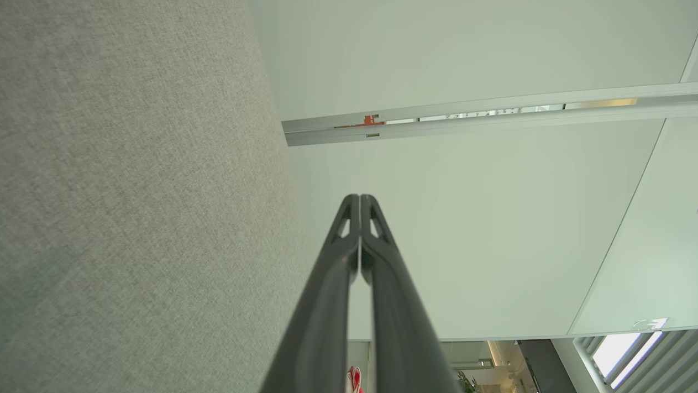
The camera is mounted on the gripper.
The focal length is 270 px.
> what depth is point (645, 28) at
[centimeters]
Approx. 53.4 centimeters.
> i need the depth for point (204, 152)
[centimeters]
Approx. 21.3 centimeters.
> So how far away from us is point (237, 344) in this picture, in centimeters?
Approx. 24.3 centimeters.
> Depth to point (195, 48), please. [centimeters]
Approx. 20.9 centimeters.
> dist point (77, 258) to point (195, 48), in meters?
Approx. 0.171 meters.
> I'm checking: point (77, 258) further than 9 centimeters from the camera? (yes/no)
Yes.
